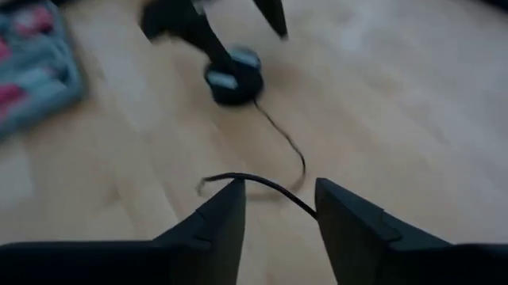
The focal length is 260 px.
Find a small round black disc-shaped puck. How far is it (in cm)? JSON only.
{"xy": [236, 88], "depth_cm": 29.7}
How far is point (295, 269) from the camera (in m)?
0.224
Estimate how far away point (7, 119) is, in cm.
32.6
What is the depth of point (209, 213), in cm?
7.2
